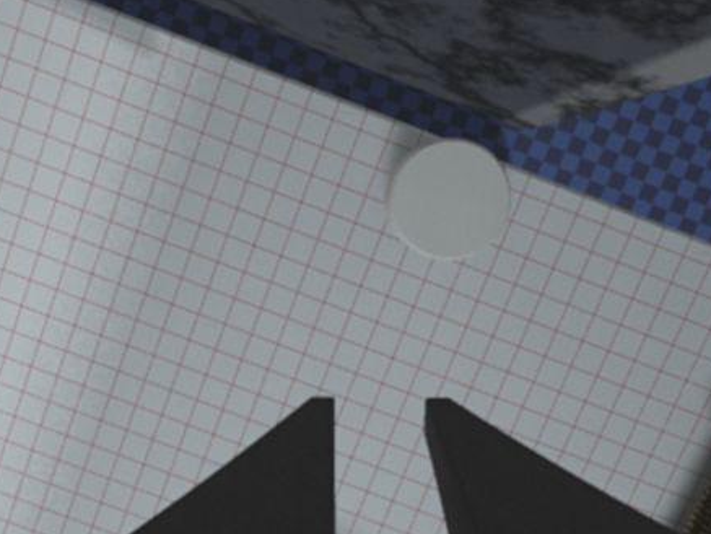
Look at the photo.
Q: Who is nearer to the camera, pixel [352, 492] or the cylinder at [448, 199]?
A: The cylinder at [448, 199].
Q: What's the distance to pixel [672, 482] from the camera position?
A: 10.2 in.
Q: Please identify which of pixel [594, 95] and pixel [321, 163] is nearest the camera.
A: Pixel [321, 163].
Q: Estimate the distance from the camera to pixel [126, 271].
A: 9.1 in.
Q: distance camera pixel [51, 194]
A: 8.8 in.
Q: How far does the camera sit from pixel [583, 279]?
A: 9.6 in.
